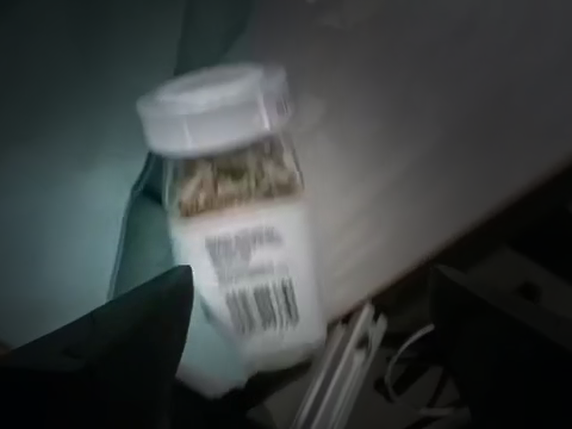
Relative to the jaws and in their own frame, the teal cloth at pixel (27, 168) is 11.2 centimetres to the left, 2.1 centimetres up and 5.6 centimetres forward.
